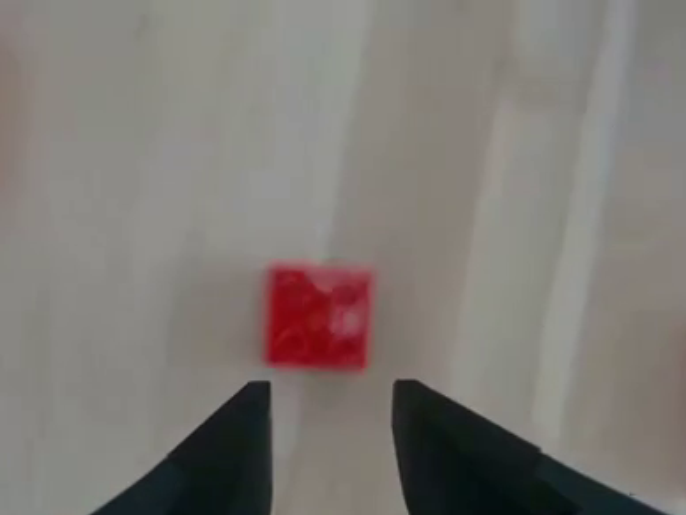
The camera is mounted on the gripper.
What's the depth of the square red block in this frame? Reply in plain English. -> Somewhere near 17.7 centimeters.
Width of the square red block please. Reply in plain English. -> 3.2 centimeters
